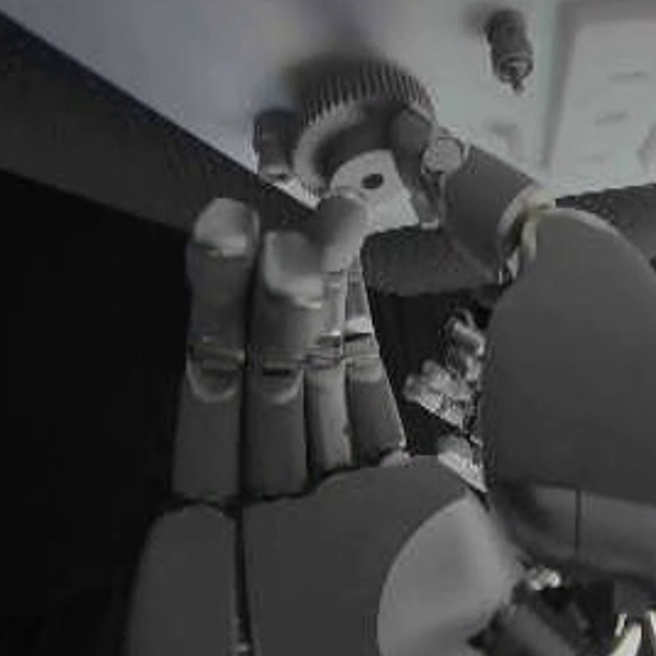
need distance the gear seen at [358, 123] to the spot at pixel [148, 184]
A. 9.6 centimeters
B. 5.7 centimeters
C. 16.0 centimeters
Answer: C
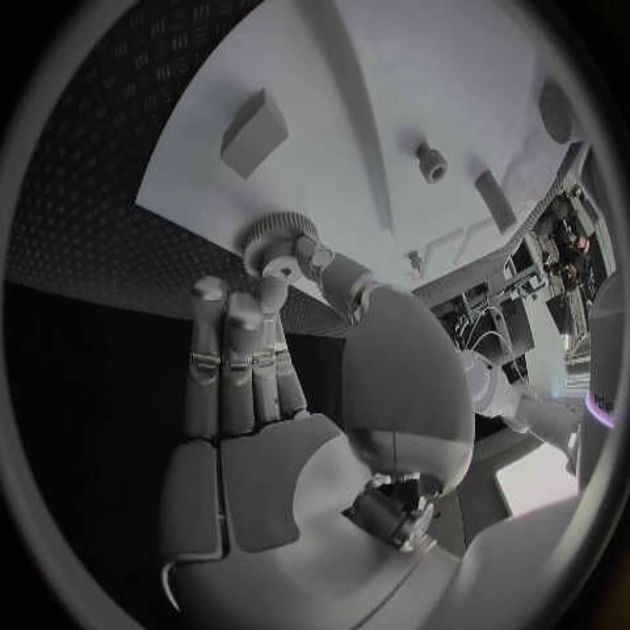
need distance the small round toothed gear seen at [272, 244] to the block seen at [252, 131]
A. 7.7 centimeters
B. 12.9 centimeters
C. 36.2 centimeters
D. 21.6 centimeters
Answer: A
